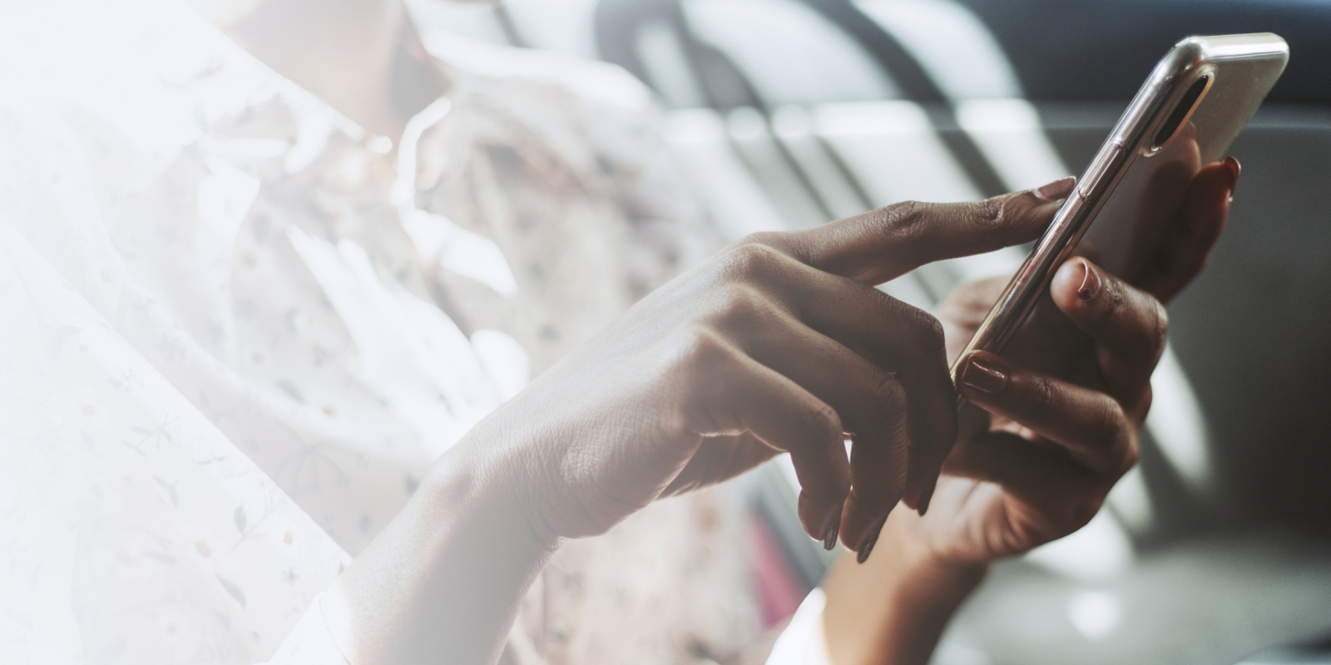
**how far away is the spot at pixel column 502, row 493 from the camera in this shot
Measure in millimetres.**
Roughly 201 mm from the viewpoint.

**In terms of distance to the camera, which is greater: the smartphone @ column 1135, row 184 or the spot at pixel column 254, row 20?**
The spot at pixel column 254, row 20 sits farther back.

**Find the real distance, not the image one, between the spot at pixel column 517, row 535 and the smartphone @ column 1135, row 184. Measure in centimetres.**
Best guess: 18.9 cm.

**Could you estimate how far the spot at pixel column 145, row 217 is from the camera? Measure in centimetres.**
Roughly 26.5 cm.

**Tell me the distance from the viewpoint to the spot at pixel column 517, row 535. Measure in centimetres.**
Roughly 21.0 cm from the viewpoint.

